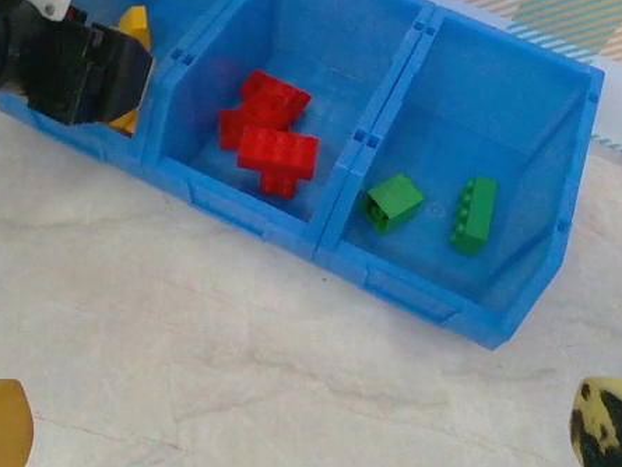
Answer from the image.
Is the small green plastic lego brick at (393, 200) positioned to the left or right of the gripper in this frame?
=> right
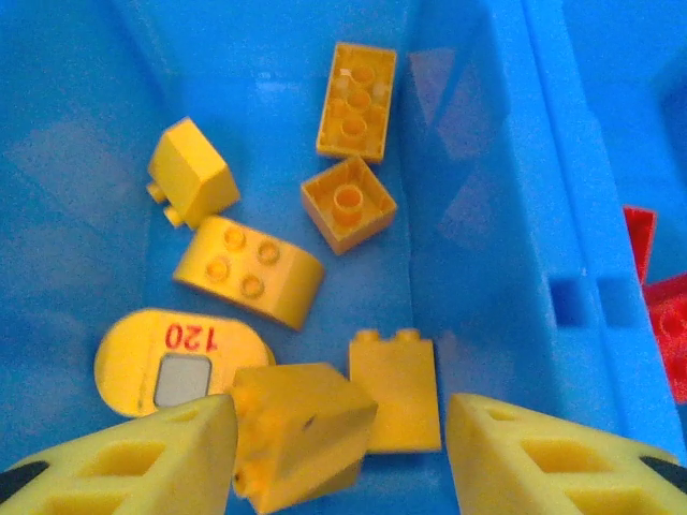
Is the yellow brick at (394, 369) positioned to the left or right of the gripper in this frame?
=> right
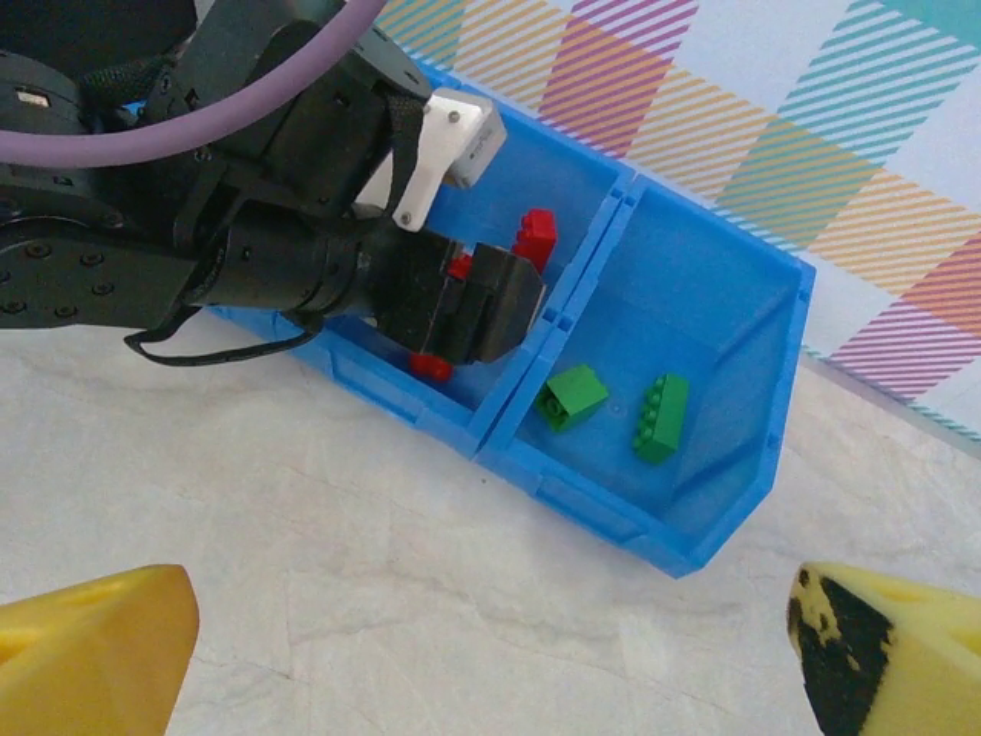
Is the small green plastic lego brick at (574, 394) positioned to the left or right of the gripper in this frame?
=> right
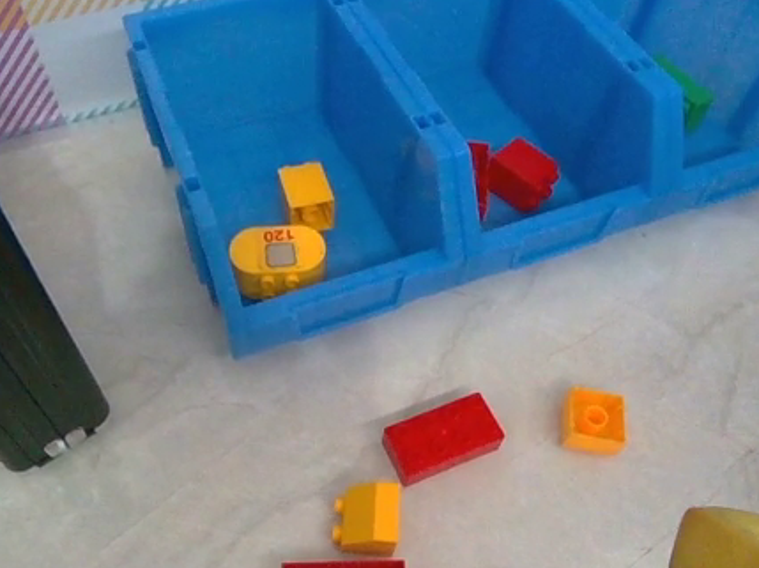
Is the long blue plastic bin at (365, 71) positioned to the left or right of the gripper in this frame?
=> right
